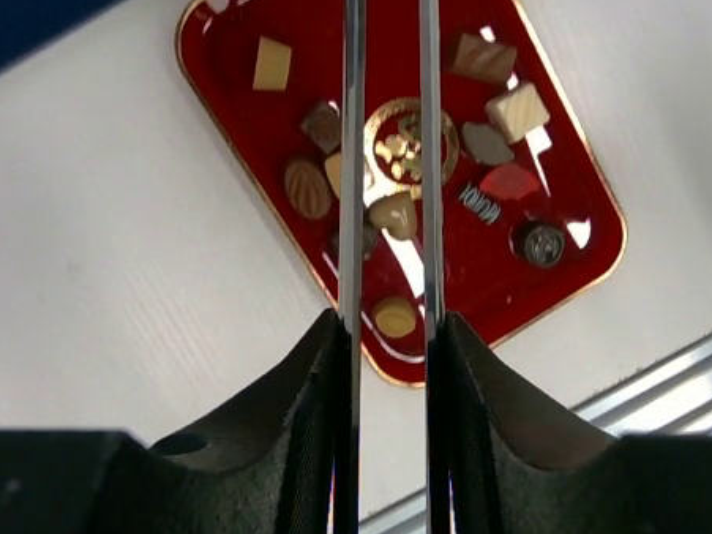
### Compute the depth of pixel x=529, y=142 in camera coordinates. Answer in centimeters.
about 34.4 cm

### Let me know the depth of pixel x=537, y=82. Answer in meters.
about 0.332 m

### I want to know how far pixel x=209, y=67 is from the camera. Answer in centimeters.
about 31.9 cm

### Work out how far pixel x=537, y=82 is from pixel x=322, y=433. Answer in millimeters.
about 286 mm

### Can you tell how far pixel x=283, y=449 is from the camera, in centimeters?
about 7.2 cm

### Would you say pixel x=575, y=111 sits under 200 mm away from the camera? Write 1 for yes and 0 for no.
0

